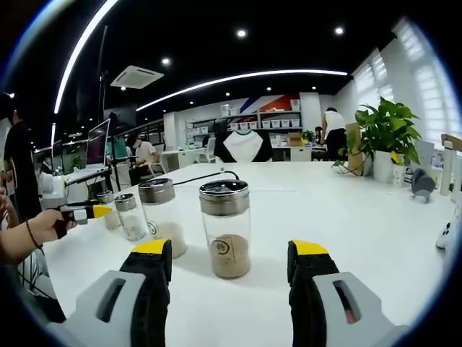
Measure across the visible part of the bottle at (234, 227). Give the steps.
Actual size ≈ 5.0 cm
Opposite edges: (205, 231), (250, 225)
Size in the image = √((250 - 205)² + (231 - 225)²) = 45 px
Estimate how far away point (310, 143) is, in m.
2.571
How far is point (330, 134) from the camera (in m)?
1.827
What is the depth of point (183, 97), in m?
5.030
